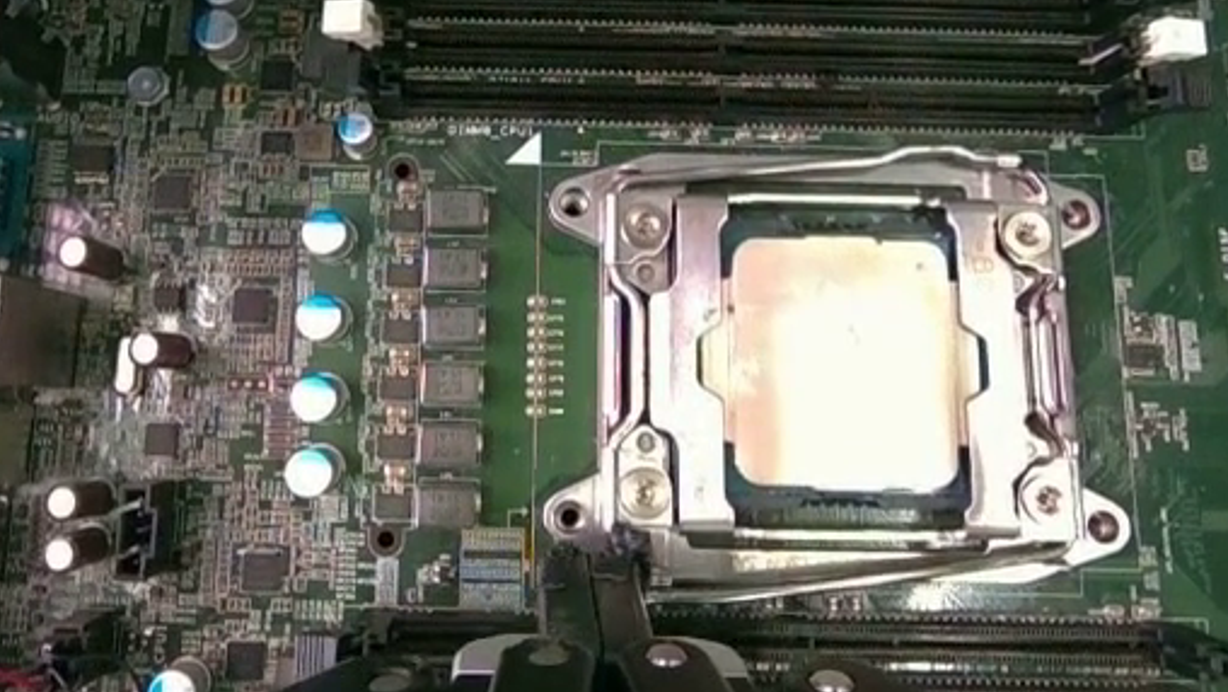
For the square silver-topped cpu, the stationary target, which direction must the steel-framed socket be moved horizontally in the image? Right
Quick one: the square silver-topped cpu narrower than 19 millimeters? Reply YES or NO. NO
